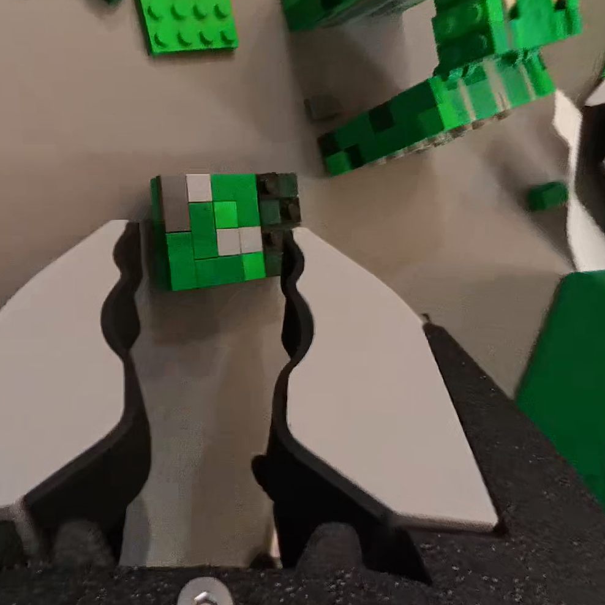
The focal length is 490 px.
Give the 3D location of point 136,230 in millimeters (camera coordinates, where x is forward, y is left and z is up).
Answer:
(116, 42, 18)

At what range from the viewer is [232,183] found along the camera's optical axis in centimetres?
14.2

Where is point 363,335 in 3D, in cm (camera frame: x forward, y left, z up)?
(9.4, -1.0, -0.6)

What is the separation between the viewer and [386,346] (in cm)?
9.2

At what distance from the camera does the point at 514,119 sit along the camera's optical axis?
27.0cm

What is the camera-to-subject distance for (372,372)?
0.087 m

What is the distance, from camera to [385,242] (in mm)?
212

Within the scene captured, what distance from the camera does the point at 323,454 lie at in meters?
0.072

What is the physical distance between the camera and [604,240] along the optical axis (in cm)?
32.3

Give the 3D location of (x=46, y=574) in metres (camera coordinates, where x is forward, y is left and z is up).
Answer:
(0.050, 0.027, -0.029)

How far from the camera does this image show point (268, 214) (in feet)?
0.495

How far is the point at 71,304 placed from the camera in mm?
89
